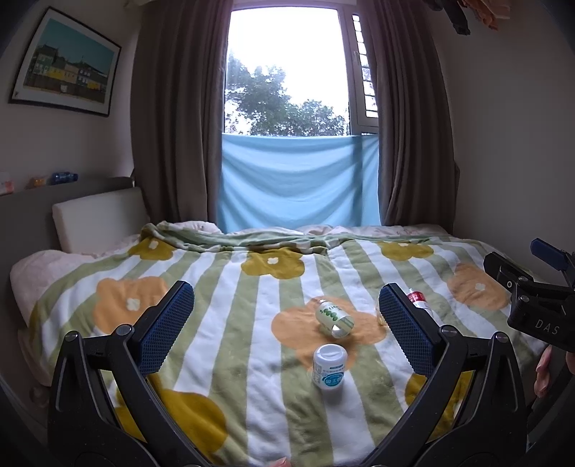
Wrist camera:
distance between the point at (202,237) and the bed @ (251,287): 41.4cm
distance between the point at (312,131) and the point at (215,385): 142.8cm
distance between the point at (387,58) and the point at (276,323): 156.1cm
